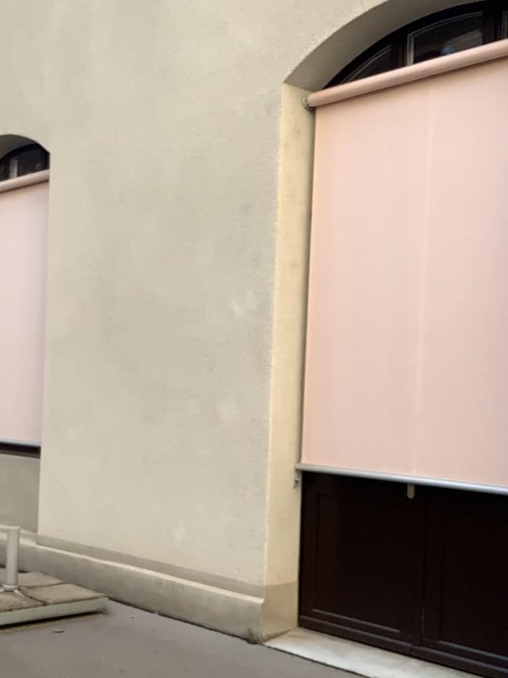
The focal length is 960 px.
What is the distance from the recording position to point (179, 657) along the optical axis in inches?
190

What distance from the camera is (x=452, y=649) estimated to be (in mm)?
4743

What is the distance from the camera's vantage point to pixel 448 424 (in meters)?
4.82

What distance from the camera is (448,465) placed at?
474 centimetres

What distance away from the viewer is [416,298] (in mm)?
4994

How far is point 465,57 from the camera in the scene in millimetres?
4893
